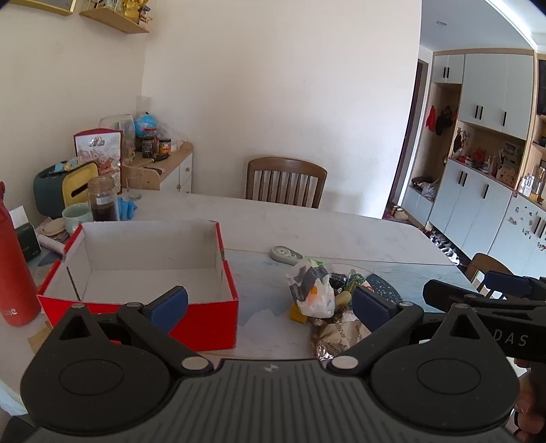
Prompt: Distance of the tissue holder @ [64, 191] from the lens? Use millimeters.
Response: approximately 491 mm

Prompt: Could you estimate how far the white printed bag @ [311, 289] is from the camera? Use millimeters.
Response: approximately 387 mm

Prompt: From the camera, how far is the wooden chair @ [284, 180]? Use millimeters.
Response: approximately 1432 mm

Prompt: So is the spot at [414, 34] further from the camera than 470 mm, would you say?
Response: yes

Prompt: Could you estimate how far the spot at [348, 62] is from the camera? Use millimeters.
Response: approximately 1180 mm

Prompt: Looking at this photo, is the spot at [461, 309] or the brown foil packet @ [332, 336] farther from where the picture was taken?
Response: the brown foil packet @ [332, 336]

Prompt: Which of the two, the jar @ [102, 201] or the spot at [211, 117], is further from the camera?
Response: the spot at [211, 117]

Prompt: Tell me how far into the scene the spot at [272, 23] sits, measured from the camera. Use millimeters.
Response: approximately 1056 mm

